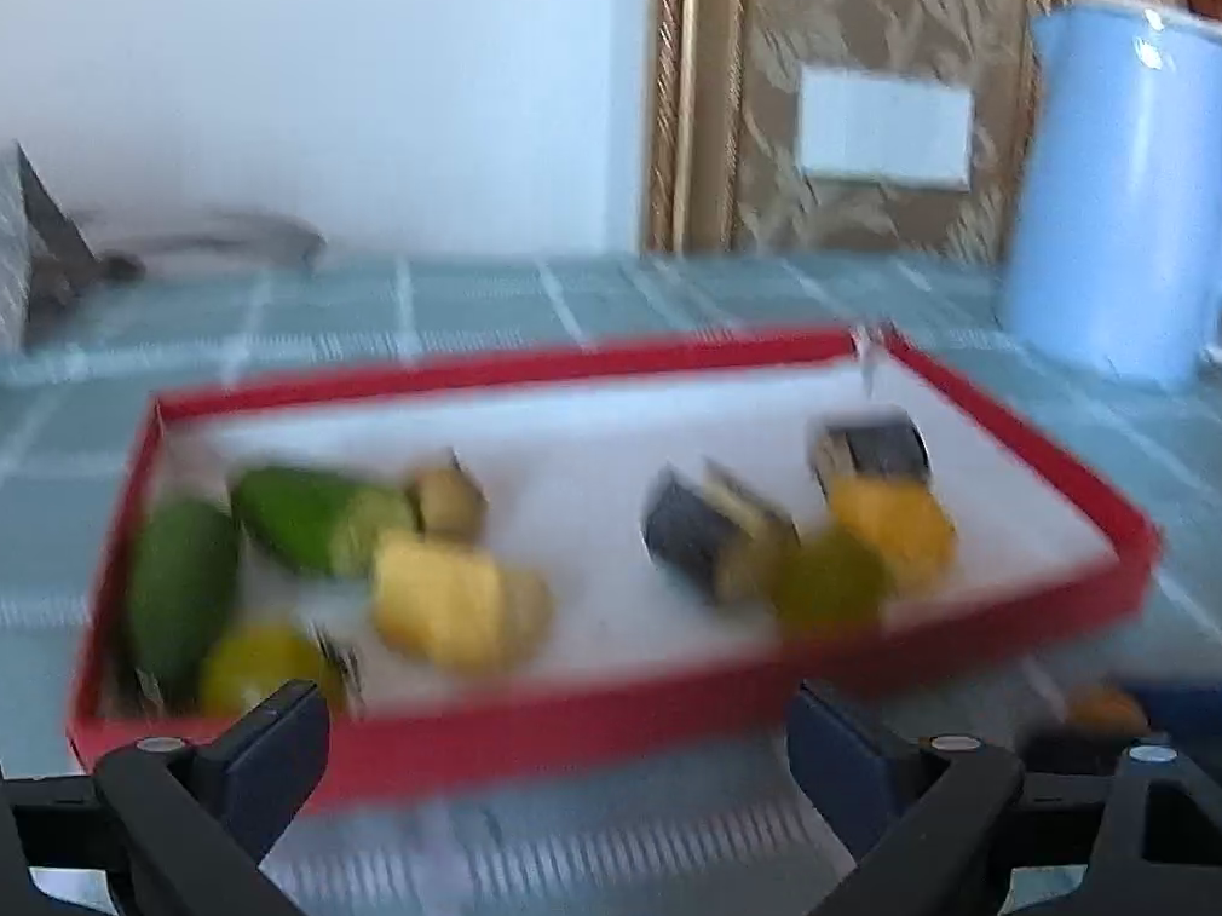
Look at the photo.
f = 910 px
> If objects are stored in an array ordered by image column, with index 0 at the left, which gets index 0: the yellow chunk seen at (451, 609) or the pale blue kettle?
The yellow chunk
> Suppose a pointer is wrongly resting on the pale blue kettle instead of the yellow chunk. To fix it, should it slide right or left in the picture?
Left
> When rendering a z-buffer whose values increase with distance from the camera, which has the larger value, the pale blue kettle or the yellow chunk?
The pale blue kettle
